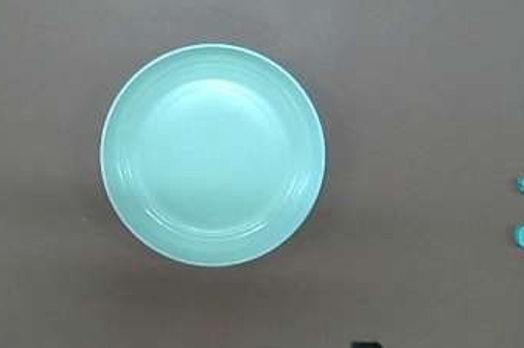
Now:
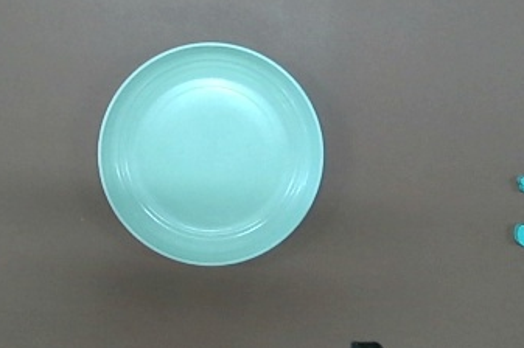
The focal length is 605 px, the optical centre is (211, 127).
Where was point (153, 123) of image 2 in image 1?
[155, 124]
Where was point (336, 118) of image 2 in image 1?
[338, 120]
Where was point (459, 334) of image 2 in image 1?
[460, 336]
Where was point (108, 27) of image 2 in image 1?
[110, 28]
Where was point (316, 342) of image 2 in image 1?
[317, 343]
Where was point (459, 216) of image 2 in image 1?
[460, 218]
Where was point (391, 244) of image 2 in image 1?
[392, 245]
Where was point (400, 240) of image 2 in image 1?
[401, 241]
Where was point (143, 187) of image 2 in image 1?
[145, 187]
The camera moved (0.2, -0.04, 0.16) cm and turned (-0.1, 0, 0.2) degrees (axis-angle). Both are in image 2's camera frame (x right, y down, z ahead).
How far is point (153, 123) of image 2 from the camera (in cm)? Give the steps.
Same point in image 1: (155, 124)
Lens distortion: small
Corrected for the turn = (155, 124) rotated by (0.1, 0, -0.2) degrees = (155, 123)
Parallax in x = 155 - 153 = 2 px, too small to triangulate
Depth by eye ~ 54.6 cm
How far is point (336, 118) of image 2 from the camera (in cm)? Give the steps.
Same point in image 1: (338, 120)
Lens distortion: small
Corrected for the turn = (338, 120) rotated by (0.1, 0, -0.2) degrees = (338, 119)
Parallax in x = 338 - 336 = 2 px, too small to triangulate
Depth by eye ~ 55.0 cm
